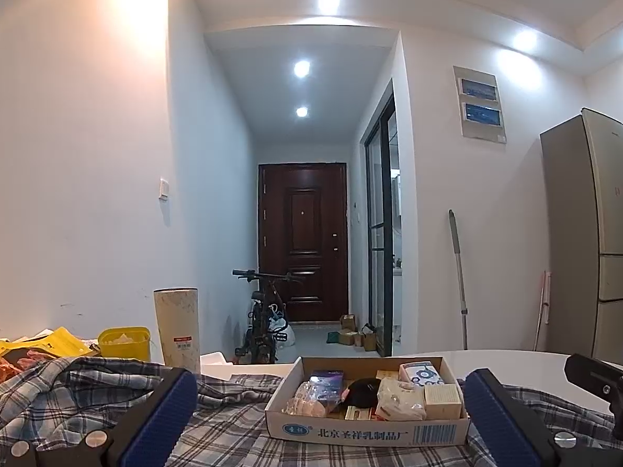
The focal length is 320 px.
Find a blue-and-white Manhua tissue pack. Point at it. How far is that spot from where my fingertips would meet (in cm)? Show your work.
Where the fingertips would meet: at (330, 360), depth: about 13.1 cm
Blue-and-white Manhua tissue pack: at (418, 373), depth: about 42.9 cm
Ahead = object depth - fingertip depth = 42.9 - 13.1 = 29.8 cm
Right of the fingertips: about 12.4 cm
Down from the fingertips: about 10.2 cm
Straight-line distance = sqrt(ahead^2 + right^2 + down^2) = sqrt(29.8^2 + 12.4^2 + 10.2^2) = 33.9 cm
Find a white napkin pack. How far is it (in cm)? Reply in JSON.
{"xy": [396, 399], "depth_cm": 33.8}
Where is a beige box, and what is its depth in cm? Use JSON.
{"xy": [441, 393], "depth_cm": 35.1}
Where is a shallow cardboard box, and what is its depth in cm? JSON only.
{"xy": [366, 430], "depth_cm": 32.8}
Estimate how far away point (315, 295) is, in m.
4.348
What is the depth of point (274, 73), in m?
2.209
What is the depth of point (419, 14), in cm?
149.3
